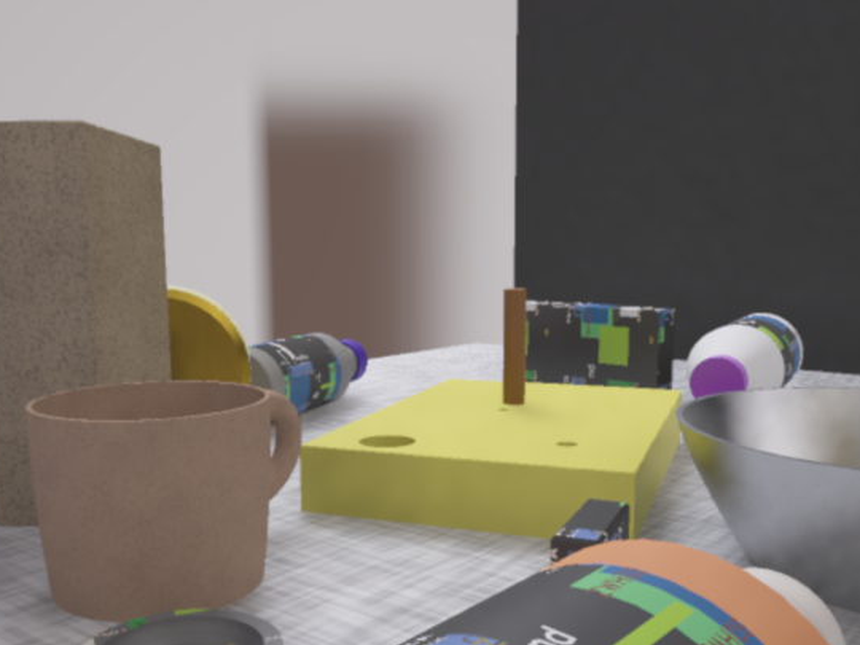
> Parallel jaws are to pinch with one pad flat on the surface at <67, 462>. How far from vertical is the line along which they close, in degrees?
89
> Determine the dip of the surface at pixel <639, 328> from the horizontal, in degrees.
90
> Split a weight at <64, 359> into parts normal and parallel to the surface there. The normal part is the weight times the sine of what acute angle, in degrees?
0
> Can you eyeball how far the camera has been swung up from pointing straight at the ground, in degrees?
85
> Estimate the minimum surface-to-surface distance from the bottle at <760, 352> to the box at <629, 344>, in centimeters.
1.5
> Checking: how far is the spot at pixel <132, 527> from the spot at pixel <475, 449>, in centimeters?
14.3
